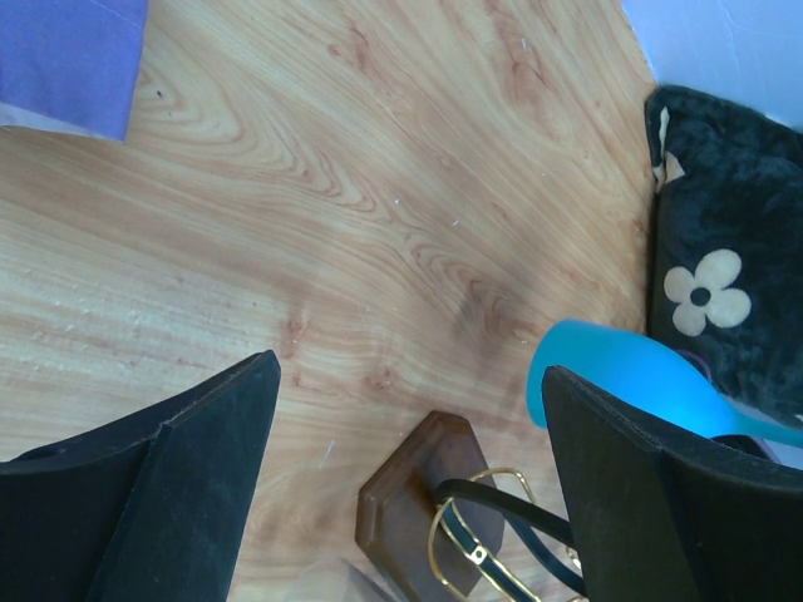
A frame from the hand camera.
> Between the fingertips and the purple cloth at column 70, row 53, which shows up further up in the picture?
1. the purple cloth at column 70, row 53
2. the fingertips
1.
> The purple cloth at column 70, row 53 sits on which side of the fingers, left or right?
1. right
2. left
2.
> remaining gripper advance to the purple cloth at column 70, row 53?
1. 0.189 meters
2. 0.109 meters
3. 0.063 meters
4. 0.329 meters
2.
